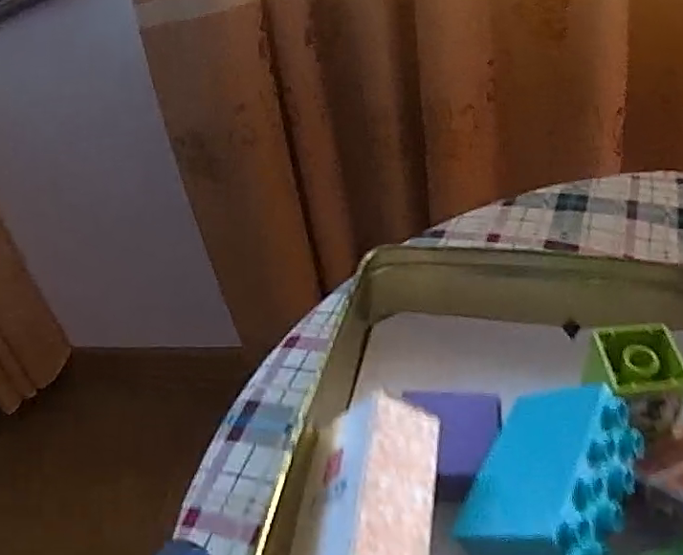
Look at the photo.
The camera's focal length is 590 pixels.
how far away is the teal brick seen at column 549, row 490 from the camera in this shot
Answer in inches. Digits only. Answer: 6.0
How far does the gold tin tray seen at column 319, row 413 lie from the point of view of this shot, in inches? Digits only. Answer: 7.8
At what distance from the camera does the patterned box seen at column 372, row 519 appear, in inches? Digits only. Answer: 5.9
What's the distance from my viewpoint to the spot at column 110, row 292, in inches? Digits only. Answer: 44.2
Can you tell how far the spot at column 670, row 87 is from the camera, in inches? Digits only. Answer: 21.8
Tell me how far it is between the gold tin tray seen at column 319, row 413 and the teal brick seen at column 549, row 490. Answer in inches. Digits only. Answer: 3.3
